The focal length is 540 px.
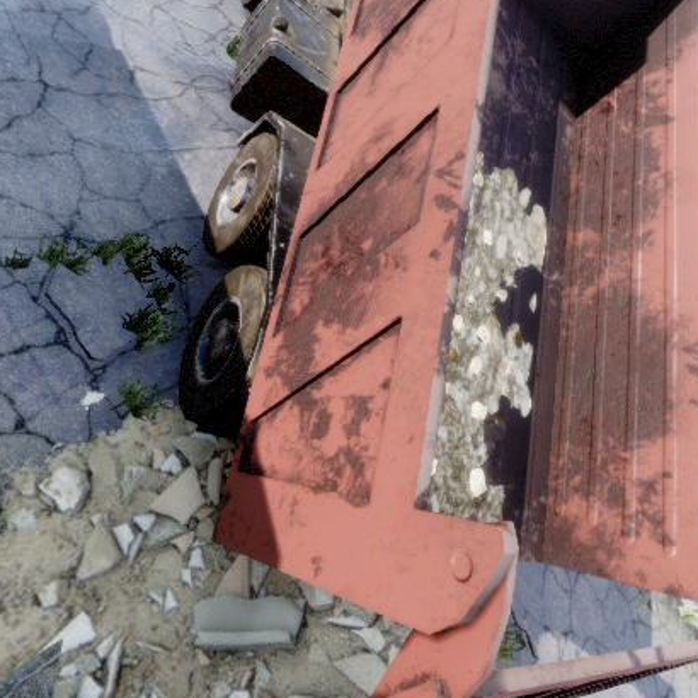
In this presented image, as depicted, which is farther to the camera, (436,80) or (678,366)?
(678,366)

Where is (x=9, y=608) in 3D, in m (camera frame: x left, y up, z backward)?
(1.92, -1.46, -3.62)

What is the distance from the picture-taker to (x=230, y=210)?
203 inches

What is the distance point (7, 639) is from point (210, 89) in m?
5.59

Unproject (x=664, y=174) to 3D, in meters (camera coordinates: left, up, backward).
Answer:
(-3.00, 1.66, -4.70)

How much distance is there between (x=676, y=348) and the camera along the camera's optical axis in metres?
4.26

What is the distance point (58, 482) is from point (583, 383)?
13.7ft

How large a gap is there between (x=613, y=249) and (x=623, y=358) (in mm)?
1109

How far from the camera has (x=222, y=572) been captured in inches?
168

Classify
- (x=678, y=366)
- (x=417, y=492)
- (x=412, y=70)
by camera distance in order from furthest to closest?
(x=678, y=366)
(x=412, y=70)
(x=417, y=492)

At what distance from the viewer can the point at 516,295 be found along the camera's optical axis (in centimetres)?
481

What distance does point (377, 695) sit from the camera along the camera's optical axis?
2.05m

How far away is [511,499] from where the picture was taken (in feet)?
15.0

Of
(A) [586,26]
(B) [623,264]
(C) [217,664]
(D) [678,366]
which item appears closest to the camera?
(C) [217,664]

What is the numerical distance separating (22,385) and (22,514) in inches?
34.2

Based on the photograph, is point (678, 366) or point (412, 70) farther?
point (678, 366)

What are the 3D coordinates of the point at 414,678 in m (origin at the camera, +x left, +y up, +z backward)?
(-0.23, -1.08, -1.94)

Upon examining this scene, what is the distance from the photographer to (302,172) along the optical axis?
15.1 ft

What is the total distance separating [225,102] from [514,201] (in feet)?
12.7

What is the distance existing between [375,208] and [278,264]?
1.29 metres

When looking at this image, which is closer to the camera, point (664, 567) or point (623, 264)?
point (664, 567)

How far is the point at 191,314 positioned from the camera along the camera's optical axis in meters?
5.18

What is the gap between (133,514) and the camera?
422 centimetres
